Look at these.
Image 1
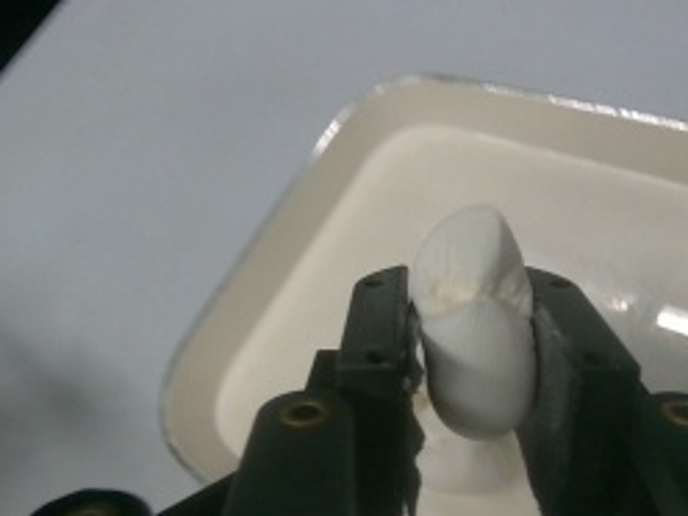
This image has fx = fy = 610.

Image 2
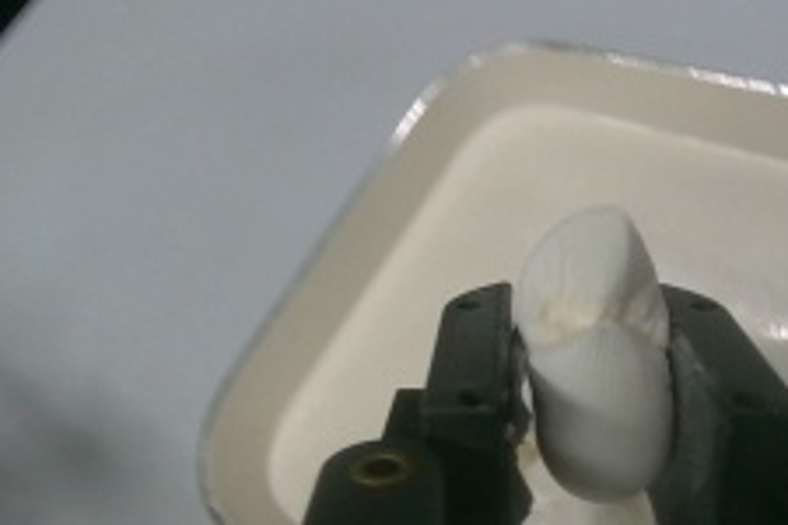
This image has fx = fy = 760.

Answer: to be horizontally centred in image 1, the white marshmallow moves left.
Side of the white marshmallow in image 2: right.
